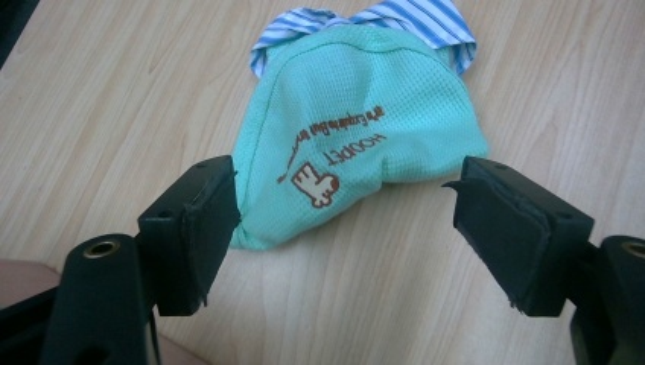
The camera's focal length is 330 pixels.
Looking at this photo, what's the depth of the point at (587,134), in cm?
18.3
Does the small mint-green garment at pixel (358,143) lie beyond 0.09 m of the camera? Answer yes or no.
Yes.
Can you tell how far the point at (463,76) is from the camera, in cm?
20.9
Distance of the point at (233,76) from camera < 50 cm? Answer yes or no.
Yes.
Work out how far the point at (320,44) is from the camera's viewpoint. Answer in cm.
19.1
